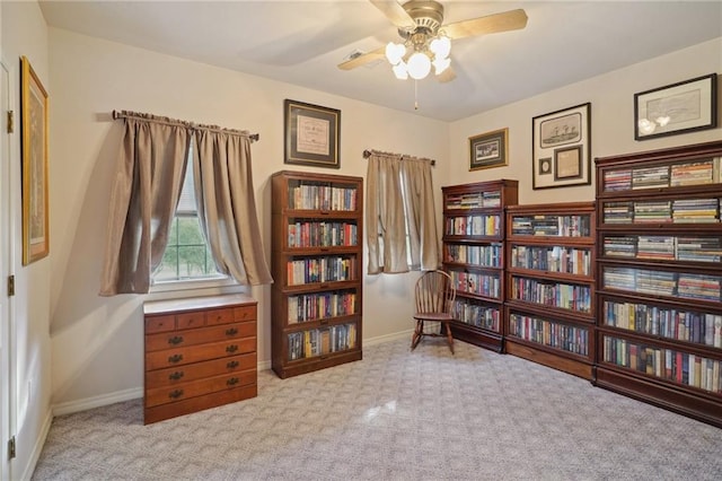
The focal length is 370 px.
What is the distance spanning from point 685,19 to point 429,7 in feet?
5.96

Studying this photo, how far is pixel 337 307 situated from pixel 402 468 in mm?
1736

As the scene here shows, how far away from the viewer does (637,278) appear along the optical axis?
2.92m

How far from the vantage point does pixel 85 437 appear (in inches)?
91.2

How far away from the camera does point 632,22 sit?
2492mm

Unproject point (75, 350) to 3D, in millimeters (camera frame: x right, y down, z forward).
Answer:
(-2075, 798, 2662)

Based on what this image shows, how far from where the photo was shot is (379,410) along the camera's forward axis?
2676mm

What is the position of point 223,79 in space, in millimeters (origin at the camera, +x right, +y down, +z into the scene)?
(-1204, -1412, 3223)

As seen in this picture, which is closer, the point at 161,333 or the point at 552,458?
the point at 552,458

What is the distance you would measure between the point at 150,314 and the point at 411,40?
2467 millimetres

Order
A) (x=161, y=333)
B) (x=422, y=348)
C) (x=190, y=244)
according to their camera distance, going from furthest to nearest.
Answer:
(x=422, y=348), (x=190, y=244), (x=161, y=333)

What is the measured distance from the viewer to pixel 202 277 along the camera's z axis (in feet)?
10.5

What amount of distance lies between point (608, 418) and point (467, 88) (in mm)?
3037

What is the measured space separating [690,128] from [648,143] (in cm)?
29

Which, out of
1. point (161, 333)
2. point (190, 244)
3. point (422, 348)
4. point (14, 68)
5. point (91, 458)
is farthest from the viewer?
point (422, 348)

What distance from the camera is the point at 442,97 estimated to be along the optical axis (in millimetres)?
3896

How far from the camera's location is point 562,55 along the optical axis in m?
2.98

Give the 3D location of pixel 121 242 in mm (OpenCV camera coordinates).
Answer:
(-1746, 12, 2672)

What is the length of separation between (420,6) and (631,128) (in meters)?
2.31

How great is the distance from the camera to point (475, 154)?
180 inches

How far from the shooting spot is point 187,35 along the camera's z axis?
2.66 m

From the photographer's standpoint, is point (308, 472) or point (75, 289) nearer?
point (308, 472)

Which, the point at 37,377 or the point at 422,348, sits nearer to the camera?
the point at 37,377
